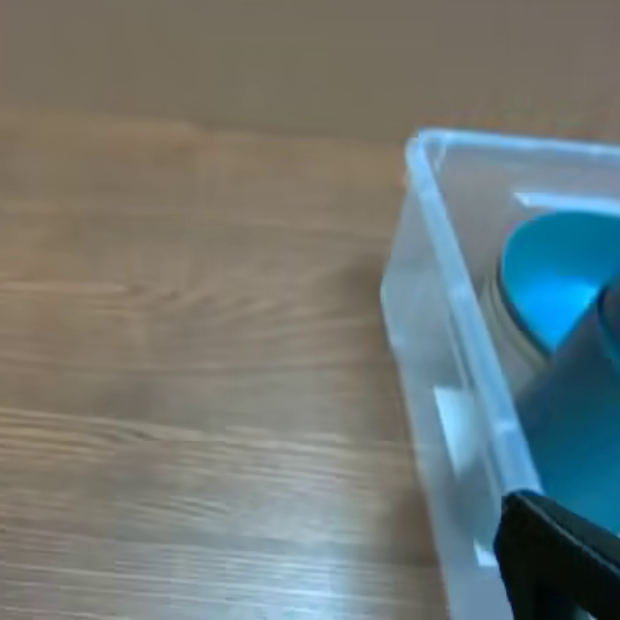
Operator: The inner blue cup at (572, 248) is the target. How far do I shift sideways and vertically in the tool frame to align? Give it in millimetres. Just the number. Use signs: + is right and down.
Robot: [255, 67]
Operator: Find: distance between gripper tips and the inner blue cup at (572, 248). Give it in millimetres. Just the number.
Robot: 415
